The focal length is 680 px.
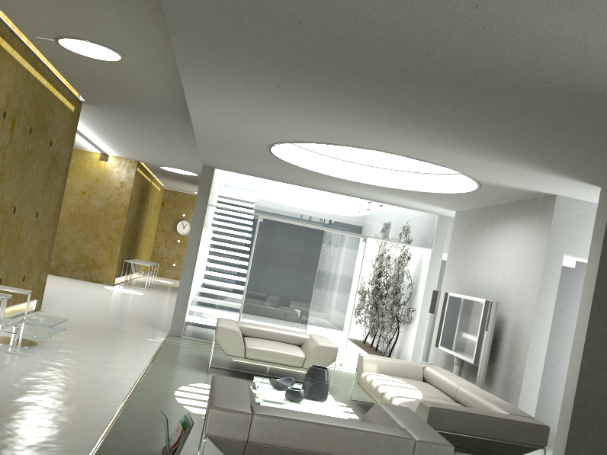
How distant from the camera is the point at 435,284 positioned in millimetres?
11057

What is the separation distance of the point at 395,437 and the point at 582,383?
2.87 m

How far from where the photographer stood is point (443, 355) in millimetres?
9532

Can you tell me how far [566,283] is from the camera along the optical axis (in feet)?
24.0

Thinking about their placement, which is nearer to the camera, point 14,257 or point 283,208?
point 14,257

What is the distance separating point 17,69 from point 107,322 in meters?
4.37

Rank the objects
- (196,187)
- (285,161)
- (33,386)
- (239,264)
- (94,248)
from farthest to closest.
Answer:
(196,187), (94,248), (239,264), (285,161), (33,386)

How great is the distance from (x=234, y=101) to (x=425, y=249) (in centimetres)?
646

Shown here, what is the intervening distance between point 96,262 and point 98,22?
11907 millimetres

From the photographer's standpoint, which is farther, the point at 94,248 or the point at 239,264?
the point at 94,248

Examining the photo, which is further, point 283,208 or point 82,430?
point 283,208

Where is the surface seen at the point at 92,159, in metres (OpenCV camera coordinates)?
(-5.40, -1.73, 17.45)

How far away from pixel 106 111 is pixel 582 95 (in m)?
8.75

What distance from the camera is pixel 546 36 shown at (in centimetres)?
311

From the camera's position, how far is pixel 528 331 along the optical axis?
7136mm

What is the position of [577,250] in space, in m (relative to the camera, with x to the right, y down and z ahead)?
(2.92, 0.24, 7.15)

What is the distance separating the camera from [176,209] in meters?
25.5

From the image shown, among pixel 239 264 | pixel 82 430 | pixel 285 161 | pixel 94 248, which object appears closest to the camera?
pixel 82 430

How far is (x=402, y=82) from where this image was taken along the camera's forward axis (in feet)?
14.0

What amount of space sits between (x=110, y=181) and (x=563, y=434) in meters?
13.9

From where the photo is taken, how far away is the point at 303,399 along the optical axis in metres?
6.40

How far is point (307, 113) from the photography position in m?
5.62

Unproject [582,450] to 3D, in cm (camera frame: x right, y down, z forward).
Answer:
(251, 201, 600)
